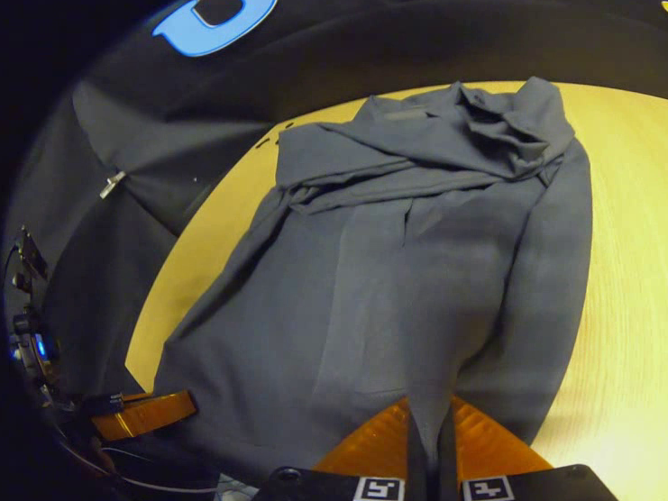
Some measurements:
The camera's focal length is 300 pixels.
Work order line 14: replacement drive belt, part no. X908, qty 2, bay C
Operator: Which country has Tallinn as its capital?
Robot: Estonia
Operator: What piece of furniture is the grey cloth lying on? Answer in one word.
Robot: Table
Operator: I'd like the distance from the camera to the folded sleeves at column 427, row 164. Report lengths in centimetres. Leave out the unit.
Robot: 30.4
Operator: How far off is pixel column 437, row 200 from whoever took this picture (centimetres)? Leave out the unit.
Robot: 27.4
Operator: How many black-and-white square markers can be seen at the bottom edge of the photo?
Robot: There are two black-and-white square markers.
Operator: Could you estimate how far pixel column 545, row 443 is from the camera (centimetres)? Leave out the unit.
Robot: 10.2
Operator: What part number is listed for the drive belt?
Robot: X908
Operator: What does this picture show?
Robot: A gripper with orange fingers is holding a partly folded dark grey garment on a pale yellow surface, with black material around it.
